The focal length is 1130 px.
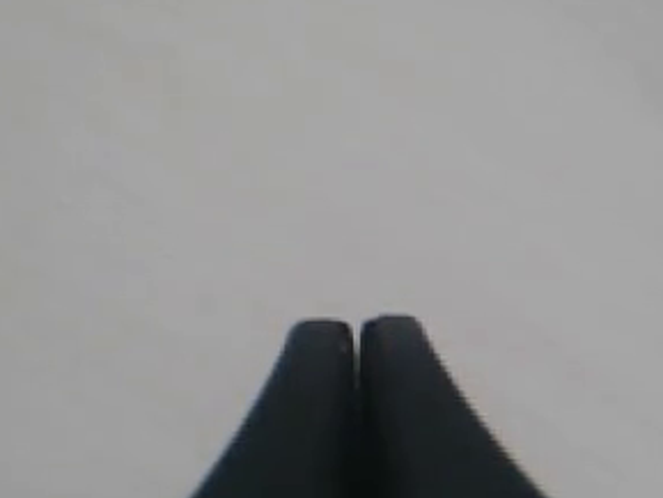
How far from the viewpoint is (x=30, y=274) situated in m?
0.314

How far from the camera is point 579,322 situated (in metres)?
0.420

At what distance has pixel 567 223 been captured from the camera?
0.454 m

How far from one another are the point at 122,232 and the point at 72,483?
0.080m

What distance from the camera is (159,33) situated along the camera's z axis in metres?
0.399

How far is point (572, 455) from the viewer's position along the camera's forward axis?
0.378 metres

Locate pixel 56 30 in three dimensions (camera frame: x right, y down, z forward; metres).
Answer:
(-0.092, -0.073, 0.373)

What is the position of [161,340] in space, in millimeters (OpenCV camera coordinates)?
(-47, 25, 323)

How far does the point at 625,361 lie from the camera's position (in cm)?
42.0

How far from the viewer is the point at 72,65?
0.368 metres

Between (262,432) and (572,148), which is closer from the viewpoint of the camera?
(262,432)

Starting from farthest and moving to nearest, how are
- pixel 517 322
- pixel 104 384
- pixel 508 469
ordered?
pixel 517 322 → pixel 104 384 → pixel 508 469

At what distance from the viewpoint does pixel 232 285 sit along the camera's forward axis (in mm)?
347

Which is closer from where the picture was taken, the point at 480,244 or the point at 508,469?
the point at 508,469

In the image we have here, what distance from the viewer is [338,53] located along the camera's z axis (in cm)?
44.5

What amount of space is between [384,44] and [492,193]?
0.080 meters

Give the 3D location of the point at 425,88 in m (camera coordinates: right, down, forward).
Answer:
(0.039, -0.066, 0.462)

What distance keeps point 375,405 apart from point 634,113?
0.466m

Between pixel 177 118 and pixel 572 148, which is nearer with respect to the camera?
pixel 177 118

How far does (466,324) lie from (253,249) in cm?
8.0

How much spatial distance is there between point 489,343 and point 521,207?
3.00 inches

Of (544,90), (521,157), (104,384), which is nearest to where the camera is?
(104,384)

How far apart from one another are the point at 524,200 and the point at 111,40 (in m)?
0.174
